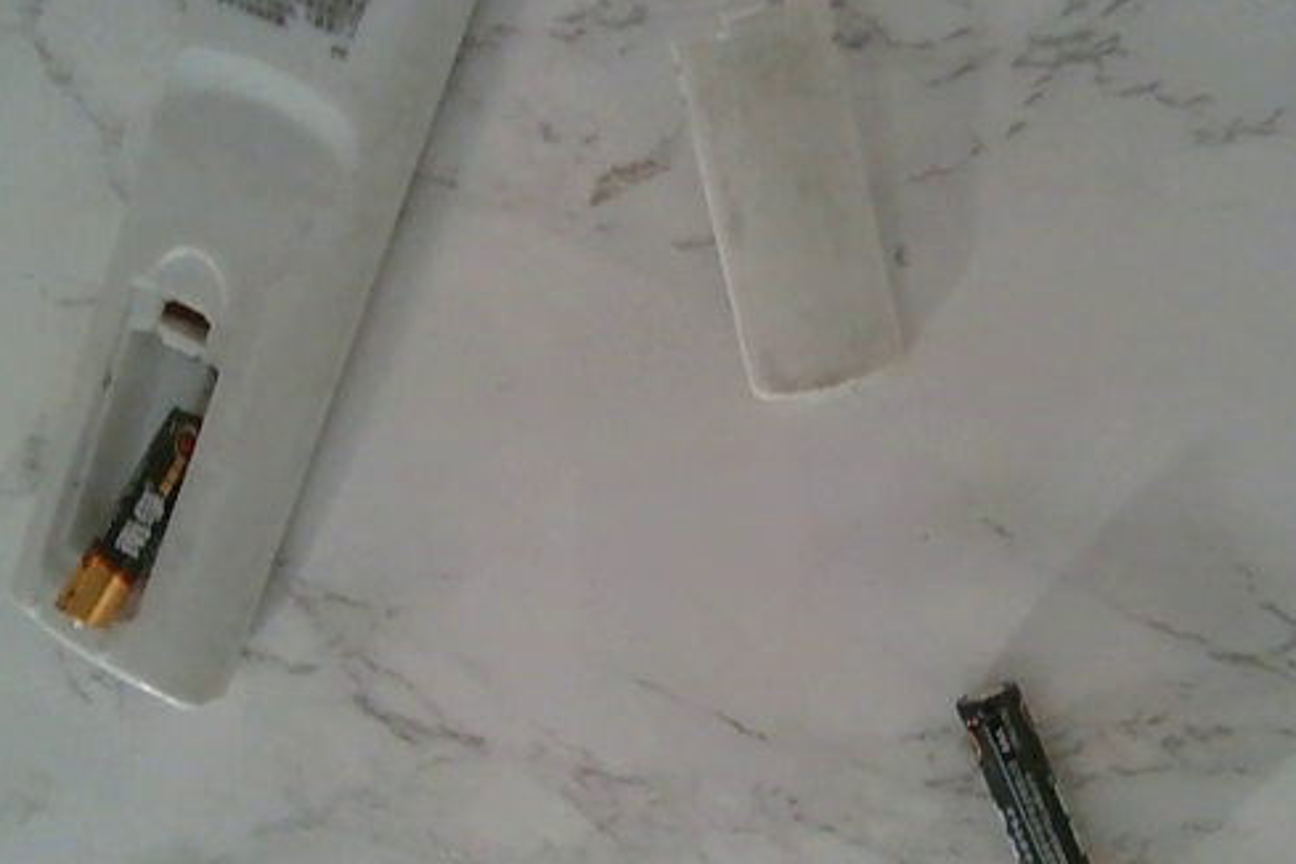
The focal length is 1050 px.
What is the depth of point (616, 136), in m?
0.179
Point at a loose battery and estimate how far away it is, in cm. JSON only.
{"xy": [1037, 820], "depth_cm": 15.9}
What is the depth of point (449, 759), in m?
0.202
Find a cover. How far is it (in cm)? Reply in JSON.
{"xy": [793, 202], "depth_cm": 16.3}
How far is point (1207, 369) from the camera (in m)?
0.153
